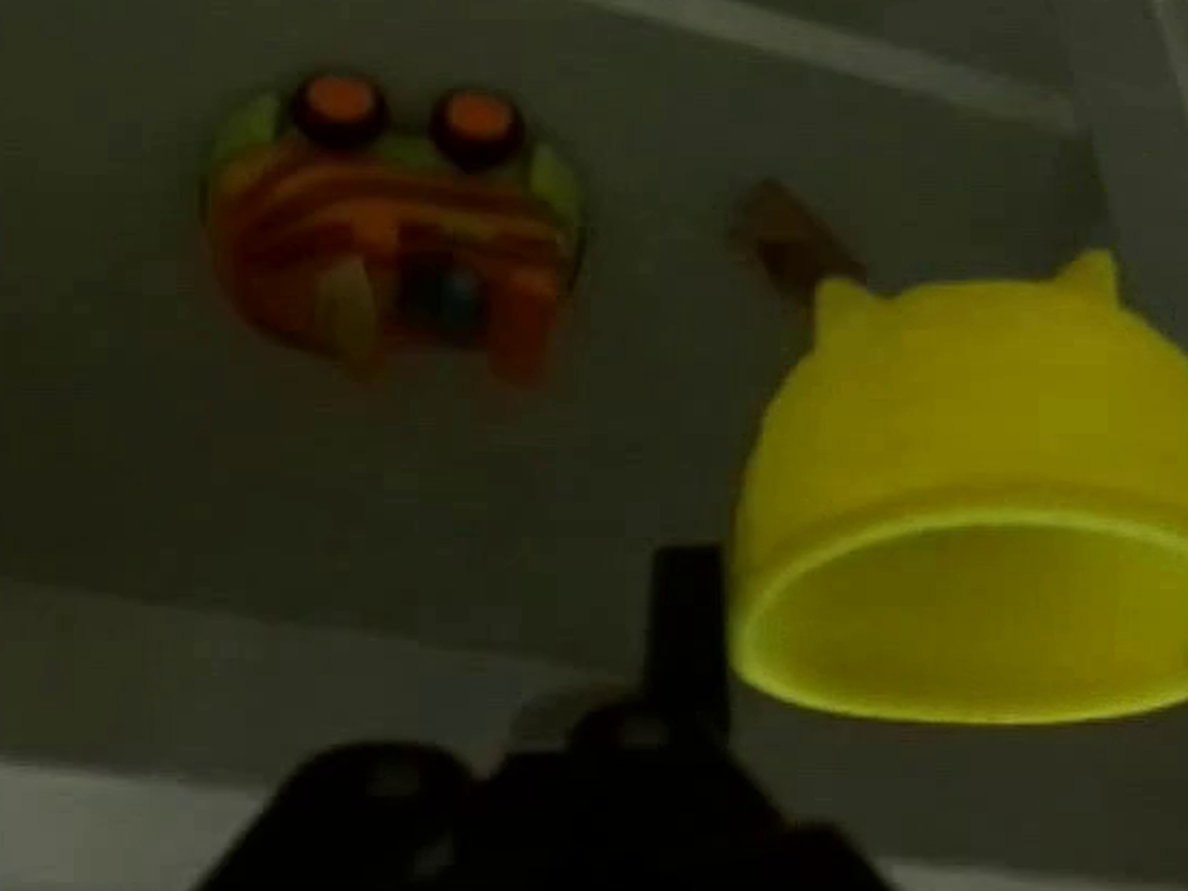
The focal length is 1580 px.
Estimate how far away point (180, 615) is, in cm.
75.1
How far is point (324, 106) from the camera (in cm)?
48.6
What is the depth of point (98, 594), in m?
0.737
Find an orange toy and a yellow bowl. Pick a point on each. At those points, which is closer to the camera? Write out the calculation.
Orange toy: pixel (393, 236), depth: about 48.4 cm
Yellow bowl: pixel (910, 574), depth: about 18.2 cm
Compare the depths: 18.2 < 48.4
Closer to the camera: yellow bowl
